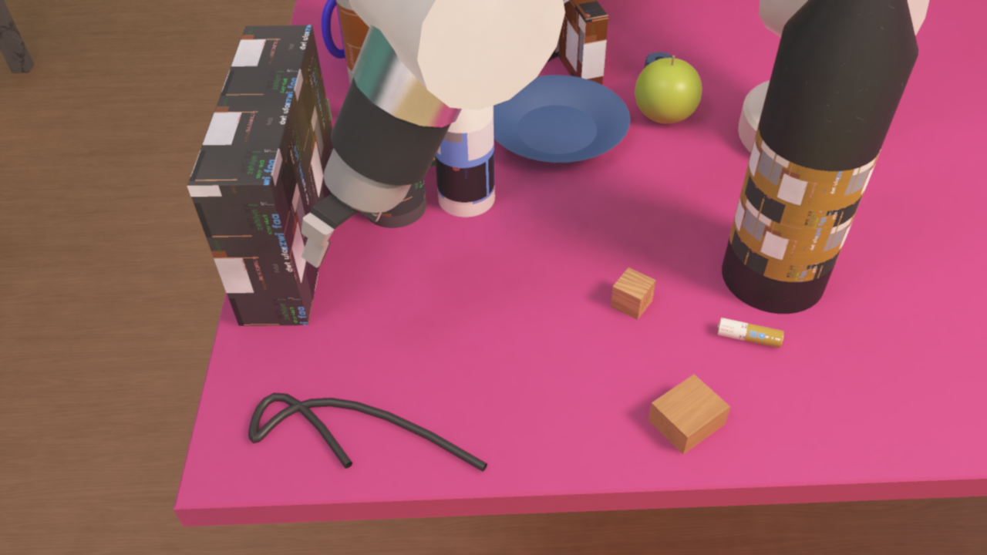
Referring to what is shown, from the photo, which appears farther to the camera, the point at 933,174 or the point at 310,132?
the point at 933,174

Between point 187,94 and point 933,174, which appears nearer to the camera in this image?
point 933,174

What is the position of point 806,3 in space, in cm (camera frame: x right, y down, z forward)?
(20.9, -18.3, 57.2)

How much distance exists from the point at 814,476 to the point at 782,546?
975 millimetres

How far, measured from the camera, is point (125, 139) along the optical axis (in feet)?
7.572

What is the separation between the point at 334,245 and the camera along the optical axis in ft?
2.568

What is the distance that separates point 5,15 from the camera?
2.405 metres

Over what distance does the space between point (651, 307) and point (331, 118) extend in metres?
0.404

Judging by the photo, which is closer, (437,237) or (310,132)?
(310,132)

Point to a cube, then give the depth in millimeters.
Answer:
[632,293], 702 millimeters

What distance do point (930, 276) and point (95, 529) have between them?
142.4cm

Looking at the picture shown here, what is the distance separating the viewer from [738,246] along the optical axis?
27.68 inches

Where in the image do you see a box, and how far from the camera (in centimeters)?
[584, 39], 89.0 centimeters

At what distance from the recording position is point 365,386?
0.675m

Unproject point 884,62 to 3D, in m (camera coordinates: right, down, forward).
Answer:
(0.248, -0.137, 0.545)

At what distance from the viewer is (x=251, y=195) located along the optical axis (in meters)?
0.611

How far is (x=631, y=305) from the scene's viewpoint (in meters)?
0.709

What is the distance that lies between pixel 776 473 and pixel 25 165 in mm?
2204

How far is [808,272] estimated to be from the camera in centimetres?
68.1
